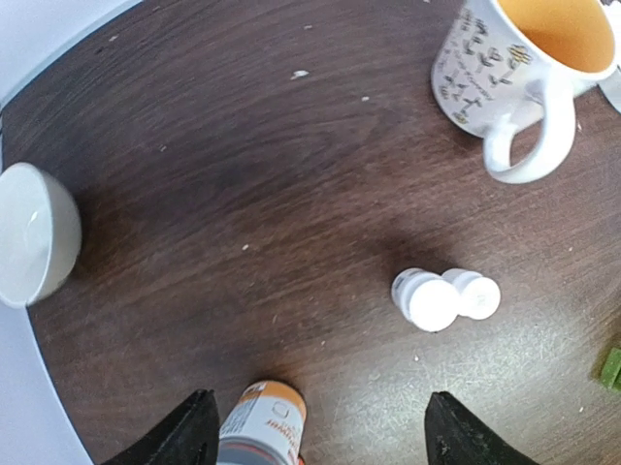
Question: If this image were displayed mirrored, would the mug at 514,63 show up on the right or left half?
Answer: Left.

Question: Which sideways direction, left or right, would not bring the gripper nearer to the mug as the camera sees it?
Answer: Left.

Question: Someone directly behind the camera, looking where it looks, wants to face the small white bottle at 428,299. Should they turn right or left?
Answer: Right.

